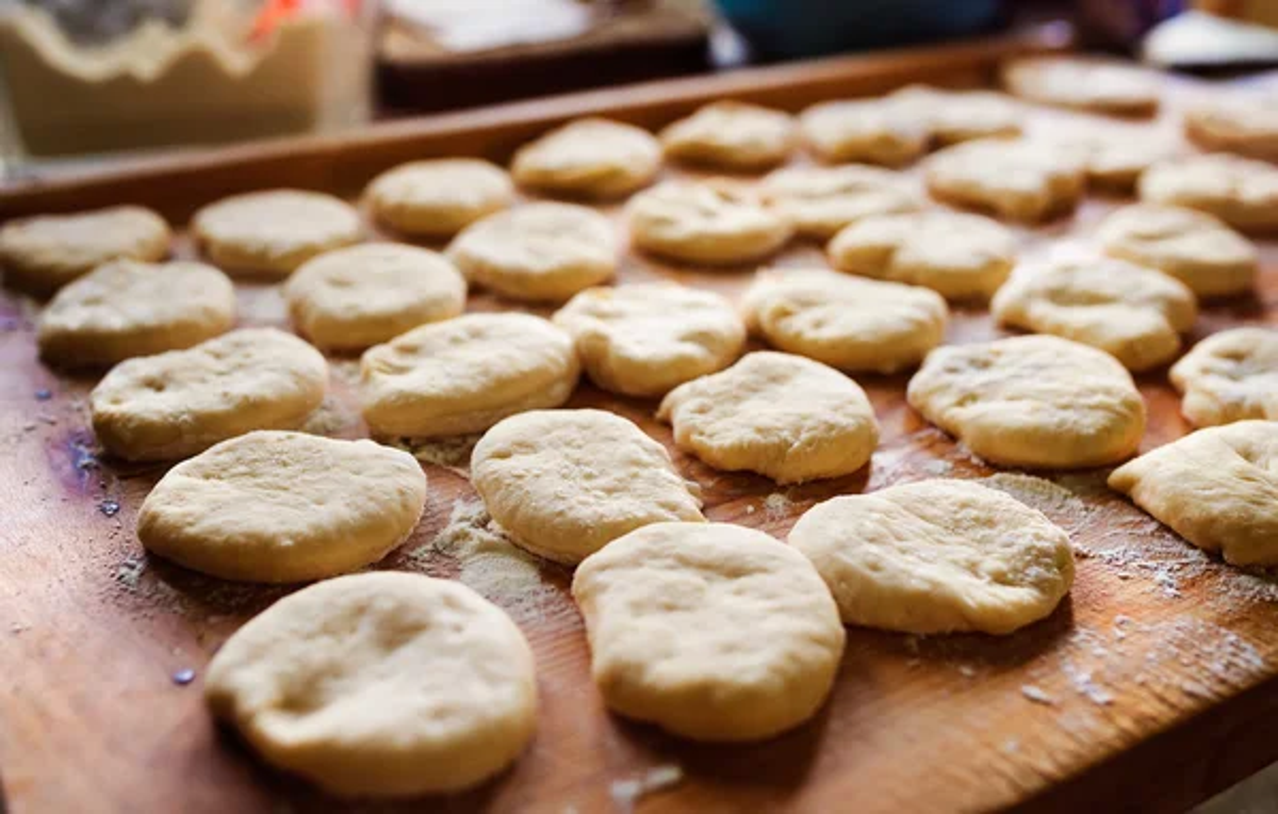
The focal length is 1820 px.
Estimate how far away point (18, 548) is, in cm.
47.3
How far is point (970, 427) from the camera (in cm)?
52.4
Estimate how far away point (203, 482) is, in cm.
47.8
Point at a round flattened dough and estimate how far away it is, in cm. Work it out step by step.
Position in the image: (380, 687)
Opposite edges: (209, 678), (533, 691)
Span in the image = sqrt((533 - 209)**2 + (691 - 678)**2) = 324 px
Physical span ~ 7.3 cm
Distance from the camera = focal length * physical span / span in the image = 1820 * 7.3 / 324 = 41.0 cm
